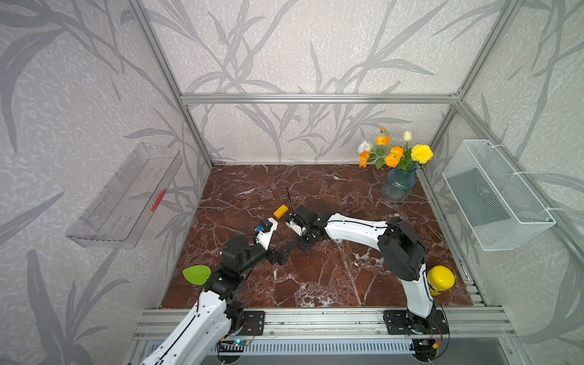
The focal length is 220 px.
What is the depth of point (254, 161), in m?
1.27
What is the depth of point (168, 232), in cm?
92.5
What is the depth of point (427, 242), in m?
0.94
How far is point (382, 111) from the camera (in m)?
1.04
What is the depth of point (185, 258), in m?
0.90
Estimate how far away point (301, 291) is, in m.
0.82
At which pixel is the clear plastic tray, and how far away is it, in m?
(138, 182), 0.760 m
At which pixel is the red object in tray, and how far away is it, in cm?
(156, 204), 67.4 cm
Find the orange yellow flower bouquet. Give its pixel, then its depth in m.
(406, 157), 0.884 m
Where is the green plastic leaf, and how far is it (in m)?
(191, 273), 0.850 m
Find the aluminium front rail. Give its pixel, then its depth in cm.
(278, 323), 76.1 cm
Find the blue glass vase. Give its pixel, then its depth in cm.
(399, 184), 99.0 cm
